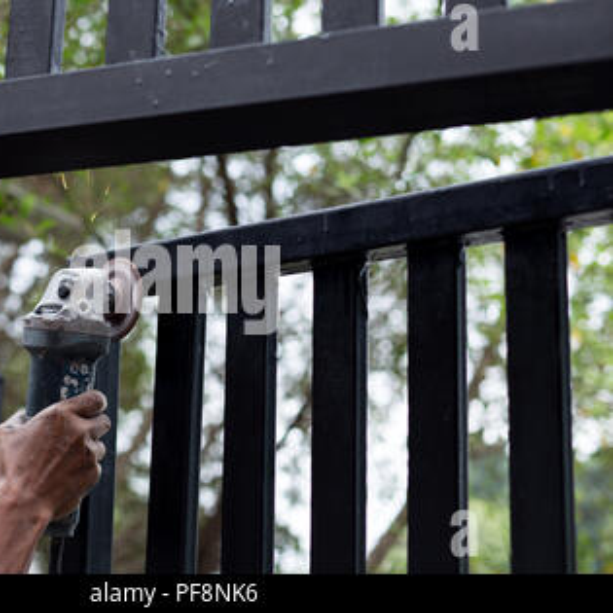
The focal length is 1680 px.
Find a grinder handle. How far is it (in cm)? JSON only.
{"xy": [51, 392], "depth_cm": 166.3}
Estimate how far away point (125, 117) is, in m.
1.507
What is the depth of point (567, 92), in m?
1.381
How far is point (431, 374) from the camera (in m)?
1.639
